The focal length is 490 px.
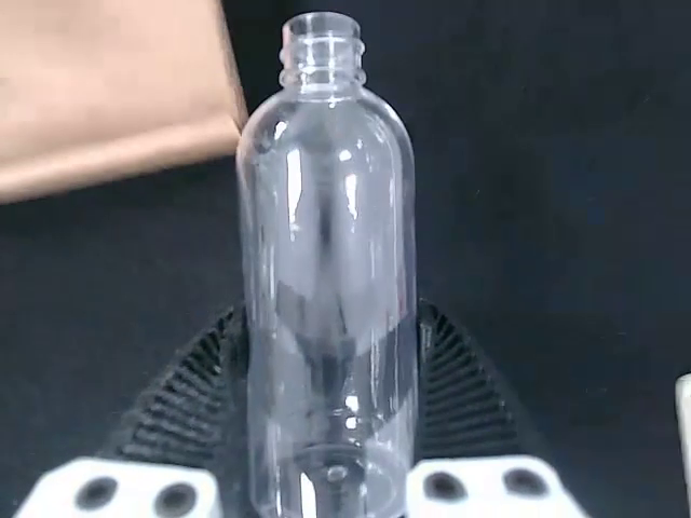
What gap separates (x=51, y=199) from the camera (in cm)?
21.9

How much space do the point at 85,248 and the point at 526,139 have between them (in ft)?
0.68

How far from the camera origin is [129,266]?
0.23 m

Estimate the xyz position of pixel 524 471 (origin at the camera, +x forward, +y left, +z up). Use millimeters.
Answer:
(77, -29, -34)

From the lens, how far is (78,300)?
22.6cm

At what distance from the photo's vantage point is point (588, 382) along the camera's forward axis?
0.796 ft

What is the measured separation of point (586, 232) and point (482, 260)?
5.1 cm

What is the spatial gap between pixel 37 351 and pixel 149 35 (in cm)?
15.2

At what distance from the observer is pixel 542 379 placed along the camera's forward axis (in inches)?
9.51

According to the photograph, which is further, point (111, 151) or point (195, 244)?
point (195, 244)

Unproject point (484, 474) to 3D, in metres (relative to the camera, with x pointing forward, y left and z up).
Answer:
(0.077, -0.022, -0.034)

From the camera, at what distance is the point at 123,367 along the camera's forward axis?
0.759ft

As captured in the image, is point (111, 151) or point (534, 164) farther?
point (534, 164)

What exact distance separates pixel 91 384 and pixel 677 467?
29.6 cm

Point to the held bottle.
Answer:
[323,193]

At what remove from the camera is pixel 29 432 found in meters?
0.23

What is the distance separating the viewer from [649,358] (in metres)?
0.24
